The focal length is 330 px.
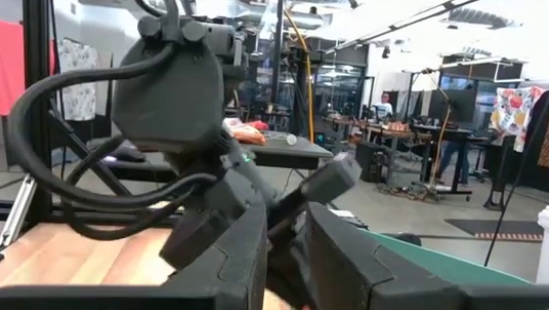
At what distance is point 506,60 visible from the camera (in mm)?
5096

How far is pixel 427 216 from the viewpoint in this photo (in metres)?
3.557

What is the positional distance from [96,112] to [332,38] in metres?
3.805

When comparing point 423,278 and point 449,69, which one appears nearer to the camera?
point 423,278

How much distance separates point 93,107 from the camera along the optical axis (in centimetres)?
488.0

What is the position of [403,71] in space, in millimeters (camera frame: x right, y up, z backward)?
(2003, 1306, -5292)

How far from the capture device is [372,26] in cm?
502.3

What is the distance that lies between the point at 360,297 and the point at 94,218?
0.740 m

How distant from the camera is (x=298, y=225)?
0.248 metres

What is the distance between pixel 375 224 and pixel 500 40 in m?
3.898

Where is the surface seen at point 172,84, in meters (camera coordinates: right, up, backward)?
(-0.060, 0.041, -0.191)

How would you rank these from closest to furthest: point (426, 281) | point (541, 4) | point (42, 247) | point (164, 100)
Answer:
point (426, 281) < point (164, 100) < point (42, 247) < point (541, 4)

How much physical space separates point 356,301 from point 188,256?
0.538 feet

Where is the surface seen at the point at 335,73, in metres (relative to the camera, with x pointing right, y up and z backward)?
(0.971, 1.310, -5.402)

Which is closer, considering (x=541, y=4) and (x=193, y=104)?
(x=193, y=104)

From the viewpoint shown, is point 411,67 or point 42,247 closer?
point 42,247

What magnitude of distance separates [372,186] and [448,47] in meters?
2.535

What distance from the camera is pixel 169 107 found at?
19.0cm

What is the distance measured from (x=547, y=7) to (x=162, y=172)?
5958 mm

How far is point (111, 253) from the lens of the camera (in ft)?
1.903

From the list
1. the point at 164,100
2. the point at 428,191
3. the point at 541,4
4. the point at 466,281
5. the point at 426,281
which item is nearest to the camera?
the point at 426,281

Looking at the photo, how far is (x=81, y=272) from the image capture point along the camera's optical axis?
50.9 centimetres

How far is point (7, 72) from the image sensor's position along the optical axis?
10.485 ft
